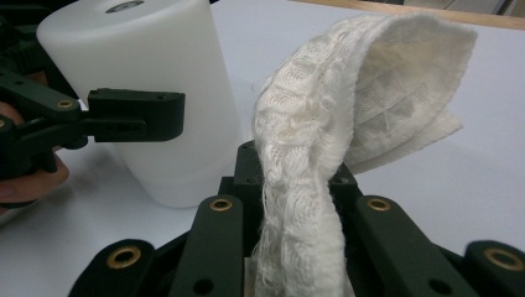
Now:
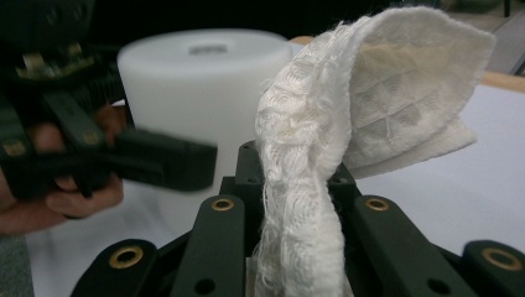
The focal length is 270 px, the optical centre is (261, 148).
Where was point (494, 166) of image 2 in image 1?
[458, 102]
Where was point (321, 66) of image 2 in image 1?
moved
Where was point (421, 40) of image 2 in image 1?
moved
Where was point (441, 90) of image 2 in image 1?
moved
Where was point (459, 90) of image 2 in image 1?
moved
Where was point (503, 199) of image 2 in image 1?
[465, 133]
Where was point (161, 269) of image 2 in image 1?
on the gripper
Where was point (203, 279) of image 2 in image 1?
on the gripper
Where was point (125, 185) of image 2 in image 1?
[67, 155]
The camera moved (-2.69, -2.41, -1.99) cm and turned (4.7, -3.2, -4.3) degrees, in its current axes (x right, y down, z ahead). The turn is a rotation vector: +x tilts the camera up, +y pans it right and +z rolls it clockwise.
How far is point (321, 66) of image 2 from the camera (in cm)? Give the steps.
In image 1: it moved, so can't triangulate
Depth ≈ 8.4 cm
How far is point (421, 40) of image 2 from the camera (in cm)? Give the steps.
In image 1: it moved, so can't triangulate
Depth ≈ 9.2 cm
